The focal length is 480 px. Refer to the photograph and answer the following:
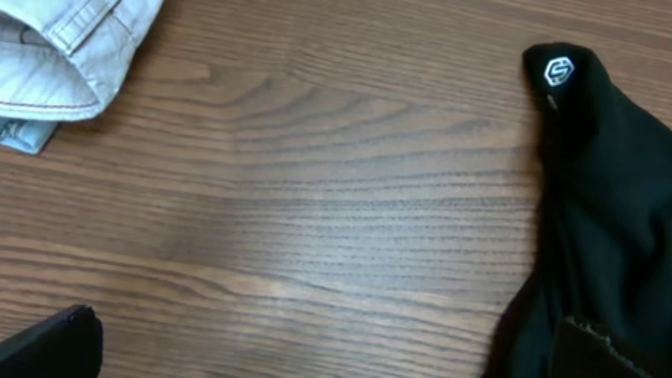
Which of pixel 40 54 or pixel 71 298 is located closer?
pixel 40 54

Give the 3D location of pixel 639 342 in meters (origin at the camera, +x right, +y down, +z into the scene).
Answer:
(0.161, 0.081, 0.257)

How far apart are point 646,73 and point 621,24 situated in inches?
1.66

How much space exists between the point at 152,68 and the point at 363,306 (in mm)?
195

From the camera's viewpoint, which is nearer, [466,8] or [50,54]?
[50,54]

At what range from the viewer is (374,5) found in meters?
0.32

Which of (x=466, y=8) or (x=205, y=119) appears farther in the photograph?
(x=466, y=8)

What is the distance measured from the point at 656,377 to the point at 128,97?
0.29m

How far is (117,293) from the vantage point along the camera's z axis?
26.4cm

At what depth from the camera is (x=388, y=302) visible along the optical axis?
0.941 ft

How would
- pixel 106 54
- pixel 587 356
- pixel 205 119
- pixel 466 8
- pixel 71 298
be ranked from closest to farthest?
pixel 587 356 < pixel 106 54 < pixel 71 298 < pixel 205 119 < pixel 466 8

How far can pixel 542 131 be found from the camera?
1.068ft

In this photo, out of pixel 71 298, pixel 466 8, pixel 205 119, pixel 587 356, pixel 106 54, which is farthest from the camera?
pixel 466 8

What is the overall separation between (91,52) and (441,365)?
0.25 metres

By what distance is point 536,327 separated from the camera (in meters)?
0.29

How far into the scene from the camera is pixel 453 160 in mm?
311

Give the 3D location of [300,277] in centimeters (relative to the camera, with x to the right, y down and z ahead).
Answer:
(-2.1, 5.2, 28.1)

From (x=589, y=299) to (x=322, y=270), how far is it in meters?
0.15

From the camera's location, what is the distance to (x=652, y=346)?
0.26 metres

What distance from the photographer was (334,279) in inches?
11.19

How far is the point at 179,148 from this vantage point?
0.28 metres

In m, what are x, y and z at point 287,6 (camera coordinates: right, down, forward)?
(-0.033, -0.123, 0.314)

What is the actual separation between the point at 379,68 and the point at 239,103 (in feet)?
0.32
